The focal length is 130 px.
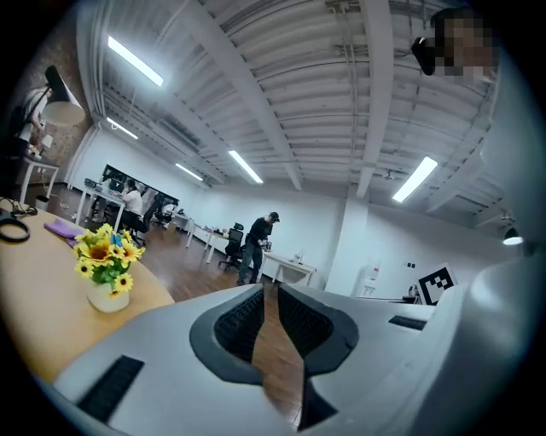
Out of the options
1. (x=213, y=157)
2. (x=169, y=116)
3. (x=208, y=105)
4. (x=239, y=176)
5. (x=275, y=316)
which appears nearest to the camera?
(x=275, y=316)

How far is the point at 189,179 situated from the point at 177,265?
381.1cm

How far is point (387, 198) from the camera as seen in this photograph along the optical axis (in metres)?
2.521

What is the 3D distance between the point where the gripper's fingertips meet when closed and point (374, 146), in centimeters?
221.0

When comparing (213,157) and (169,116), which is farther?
(213,157)

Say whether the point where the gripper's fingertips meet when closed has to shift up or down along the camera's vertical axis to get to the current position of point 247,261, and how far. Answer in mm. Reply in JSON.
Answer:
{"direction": "down", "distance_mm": 781}

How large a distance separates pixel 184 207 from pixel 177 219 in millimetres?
616

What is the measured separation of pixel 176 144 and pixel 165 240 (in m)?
2.653

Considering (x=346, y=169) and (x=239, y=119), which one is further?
(x=346, y=169)

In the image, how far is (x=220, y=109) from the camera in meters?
1.881

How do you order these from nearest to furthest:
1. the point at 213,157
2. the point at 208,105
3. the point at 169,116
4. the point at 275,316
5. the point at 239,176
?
the point at 275,316 → the point at 208,105 → the point at 169,116 → the point at 213,157 → the point at 239,176

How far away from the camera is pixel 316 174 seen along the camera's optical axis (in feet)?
10.156

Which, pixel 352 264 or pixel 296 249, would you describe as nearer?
pixel 352 264

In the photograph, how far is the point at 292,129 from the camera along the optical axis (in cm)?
199.8

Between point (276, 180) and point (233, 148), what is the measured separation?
5.274 feet

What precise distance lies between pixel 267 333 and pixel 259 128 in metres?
3.168

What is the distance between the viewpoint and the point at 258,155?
307.1 cm

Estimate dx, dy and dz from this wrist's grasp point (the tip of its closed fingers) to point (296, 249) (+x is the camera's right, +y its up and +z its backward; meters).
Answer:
(0.610, -0.756, -3.025)

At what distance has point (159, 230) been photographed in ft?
11.854

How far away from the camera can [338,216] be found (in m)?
2.937

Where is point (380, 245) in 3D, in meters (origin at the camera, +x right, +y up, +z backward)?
(2.445, -0.632, -2.359)

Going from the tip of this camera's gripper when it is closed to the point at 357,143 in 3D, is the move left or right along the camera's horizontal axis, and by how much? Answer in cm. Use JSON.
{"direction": "right", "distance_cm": 142.0}

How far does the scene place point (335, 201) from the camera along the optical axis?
3.052 meters

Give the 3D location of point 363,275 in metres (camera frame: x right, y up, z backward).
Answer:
(1.863, -1.175, -2.164)

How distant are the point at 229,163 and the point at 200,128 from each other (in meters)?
1.675

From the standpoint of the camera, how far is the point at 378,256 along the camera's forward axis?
2.317 m

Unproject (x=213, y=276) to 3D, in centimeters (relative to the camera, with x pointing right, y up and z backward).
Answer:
(-108.8, -111.0, -219.7)
